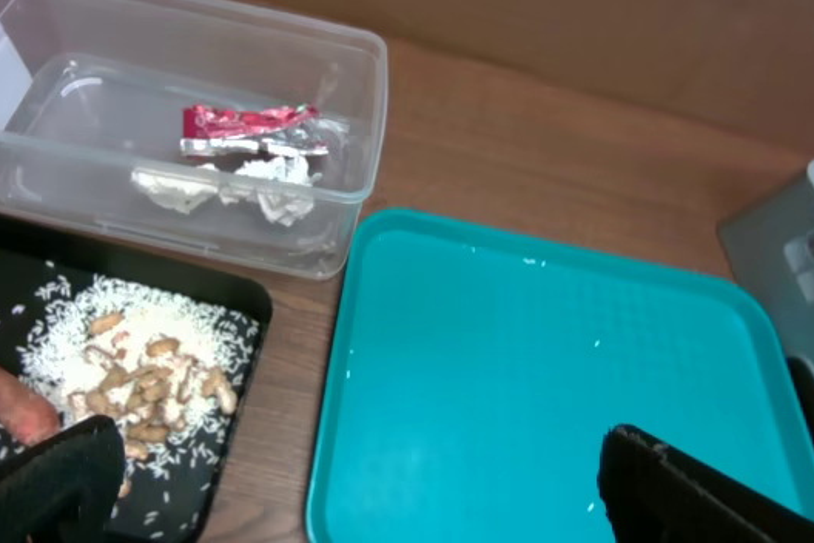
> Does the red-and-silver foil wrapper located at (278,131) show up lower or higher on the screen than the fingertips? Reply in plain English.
In the photo, the red-and-silver foil wrapper located at (278,131) appears higher than the fingertips.
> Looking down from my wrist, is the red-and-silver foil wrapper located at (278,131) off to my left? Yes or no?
yes
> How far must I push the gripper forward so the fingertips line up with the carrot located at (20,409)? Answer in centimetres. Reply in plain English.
Looking down the gripper's axis, the fingertips are behind the carrot located at (20,409) by 16.6 cm.
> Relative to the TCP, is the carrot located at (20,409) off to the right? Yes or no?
no
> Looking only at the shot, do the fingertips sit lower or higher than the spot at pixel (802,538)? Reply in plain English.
The fingertips are higher in the shot.
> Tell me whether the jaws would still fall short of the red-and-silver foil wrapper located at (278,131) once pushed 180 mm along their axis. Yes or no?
yes
